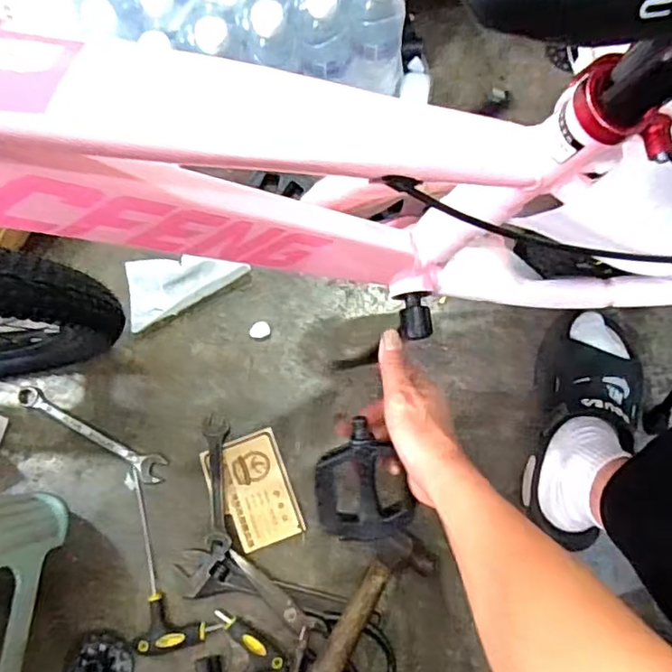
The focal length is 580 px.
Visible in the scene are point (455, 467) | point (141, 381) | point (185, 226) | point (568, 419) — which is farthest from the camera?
point (141, 381)

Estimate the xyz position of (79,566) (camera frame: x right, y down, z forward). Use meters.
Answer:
(-0.301, 0.270, 0.685)

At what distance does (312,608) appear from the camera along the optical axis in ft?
2.157

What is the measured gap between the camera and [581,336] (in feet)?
2.264

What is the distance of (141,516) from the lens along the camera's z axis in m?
0.699

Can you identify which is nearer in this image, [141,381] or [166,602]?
[166,602]

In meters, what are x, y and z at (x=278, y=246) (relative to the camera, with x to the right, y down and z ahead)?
(-0.038, -0.059, 0.386)

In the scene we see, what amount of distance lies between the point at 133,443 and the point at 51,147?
21.18 inches

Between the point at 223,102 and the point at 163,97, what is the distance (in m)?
0.031

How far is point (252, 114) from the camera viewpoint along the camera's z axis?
0.289m

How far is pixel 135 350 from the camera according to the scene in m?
0.752

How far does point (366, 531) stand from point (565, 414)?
269mm

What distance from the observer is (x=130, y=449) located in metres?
0.718

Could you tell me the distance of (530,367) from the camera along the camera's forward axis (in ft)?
2.400

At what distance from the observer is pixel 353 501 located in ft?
1.672

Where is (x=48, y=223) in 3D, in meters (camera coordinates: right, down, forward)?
(-0.143, -0.056, 0.290)

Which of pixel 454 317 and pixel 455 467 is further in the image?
pixel 454 317

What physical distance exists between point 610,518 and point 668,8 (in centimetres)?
45.4

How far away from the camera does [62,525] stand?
0.695 meters

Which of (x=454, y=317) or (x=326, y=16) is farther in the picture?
(x=454, y=317)

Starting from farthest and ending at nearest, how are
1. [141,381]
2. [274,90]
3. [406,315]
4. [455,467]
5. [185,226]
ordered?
1. [141,381]
2. [406,315]
3. [455,467]
4. [185,226]
5. [274,90]

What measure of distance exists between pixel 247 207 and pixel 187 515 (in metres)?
0.472

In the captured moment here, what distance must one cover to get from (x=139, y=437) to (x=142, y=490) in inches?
2.51
